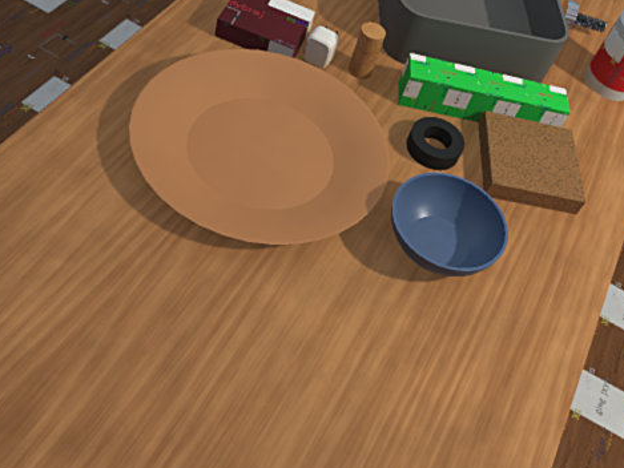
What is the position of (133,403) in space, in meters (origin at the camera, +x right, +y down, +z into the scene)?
(-0.133, 0.128, 0.630)

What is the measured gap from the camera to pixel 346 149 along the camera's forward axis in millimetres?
821

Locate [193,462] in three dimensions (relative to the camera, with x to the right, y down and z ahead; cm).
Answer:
(-8.6, 16.8, 61.2)

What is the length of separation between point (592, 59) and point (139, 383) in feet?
2.227

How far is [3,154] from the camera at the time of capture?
0.741 meters

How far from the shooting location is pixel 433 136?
0.867 metres

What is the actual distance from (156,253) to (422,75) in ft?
1.130

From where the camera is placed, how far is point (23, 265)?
680 mm

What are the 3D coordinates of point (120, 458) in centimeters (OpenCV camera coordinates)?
(-13.7, 16.1, 60.4)

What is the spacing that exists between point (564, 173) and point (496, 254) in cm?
16.5

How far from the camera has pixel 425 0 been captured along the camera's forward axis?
1010 mm

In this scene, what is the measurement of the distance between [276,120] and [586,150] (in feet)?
1.185

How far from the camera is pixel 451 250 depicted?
778 millimetres

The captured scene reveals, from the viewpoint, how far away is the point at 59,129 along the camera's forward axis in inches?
30.32

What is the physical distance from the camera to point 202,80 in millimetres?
828

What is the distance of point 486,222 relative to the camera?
2.576ft
